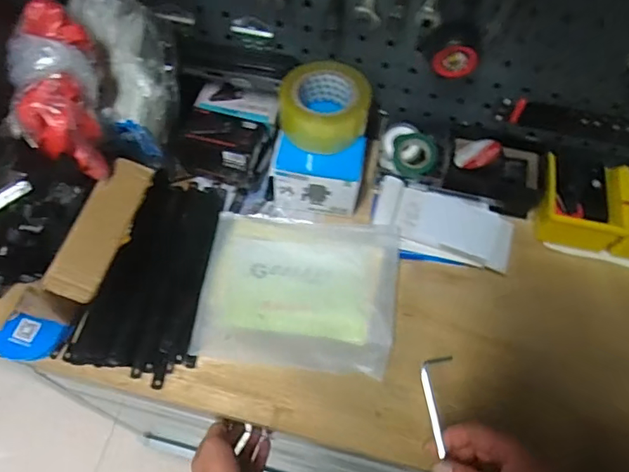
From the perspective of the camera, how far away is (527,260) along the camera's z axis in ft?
2.349

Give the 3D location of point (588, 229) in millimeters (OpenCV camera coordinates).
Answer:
(367, -8, 701)

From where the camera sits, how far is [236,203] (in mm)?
745

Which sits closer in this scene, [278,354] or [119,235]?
[119,235]

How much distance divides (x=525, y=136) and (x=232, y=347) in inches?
19.67

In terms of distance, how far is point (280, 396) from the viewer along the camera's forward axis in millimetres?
626

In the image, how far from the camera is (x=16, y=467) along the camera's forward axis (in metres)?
1.331

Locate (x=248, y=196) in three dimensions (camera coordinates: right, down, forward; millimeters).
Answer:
(-100, -58, 753)

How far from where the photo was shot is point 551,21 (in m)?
0.591

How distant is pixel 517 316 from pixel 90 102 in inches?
24.26

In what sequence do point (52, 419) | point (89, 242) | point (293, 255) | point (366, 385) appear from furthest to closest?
point (52, 419) > point (293, 255) > point (366, 385) > point (89, 242)

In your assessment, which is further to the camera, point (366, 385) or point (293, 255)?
point (293, 255)

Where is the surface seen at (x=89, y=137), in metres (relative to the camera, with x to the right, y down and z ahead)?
(-0.257, -0.112, 0.562)

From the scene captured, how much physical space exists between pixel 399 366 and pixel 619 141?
42.6 centimetres

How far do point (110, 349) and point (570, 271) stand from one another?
2.000 feet

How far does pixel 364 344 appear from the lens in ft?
2.138

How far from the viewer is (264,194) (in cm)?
75.7

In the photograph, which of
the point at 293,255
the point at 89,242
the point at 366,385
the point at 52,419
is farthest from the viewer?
the point at 52,419

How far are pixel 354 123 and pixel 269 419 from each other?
39.3 cm

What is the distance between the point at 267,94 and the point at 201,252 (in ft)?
0.839

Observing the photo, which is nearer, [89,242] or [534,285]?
[89,242]

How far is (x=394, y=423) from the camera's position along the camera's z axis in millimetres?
605

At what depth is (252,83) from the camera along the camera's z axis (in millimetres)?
729
